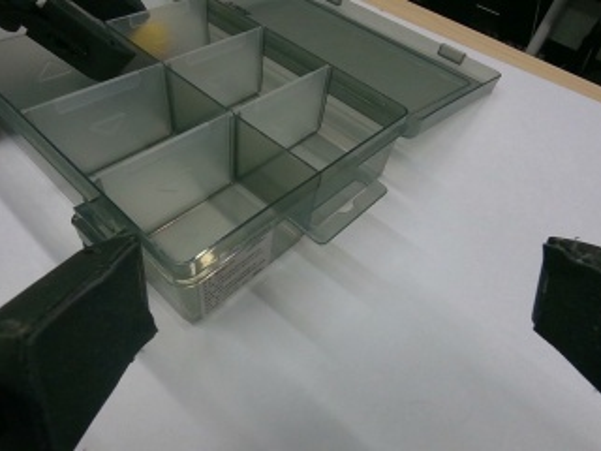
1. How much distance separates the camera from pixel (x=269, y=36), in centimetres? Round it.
22 cm.
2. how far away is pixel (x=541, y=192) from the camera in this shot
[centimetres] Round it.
23 cm.
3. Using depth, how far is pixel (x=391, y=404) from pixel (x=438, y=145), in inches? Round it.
6 in.
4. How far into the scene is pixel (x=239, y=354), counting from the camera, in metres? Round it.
0.15 m.
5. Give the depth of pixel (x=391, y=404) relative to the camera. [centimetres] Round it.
14 cm.
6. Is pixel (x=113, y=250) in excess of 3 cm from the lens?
Yep.
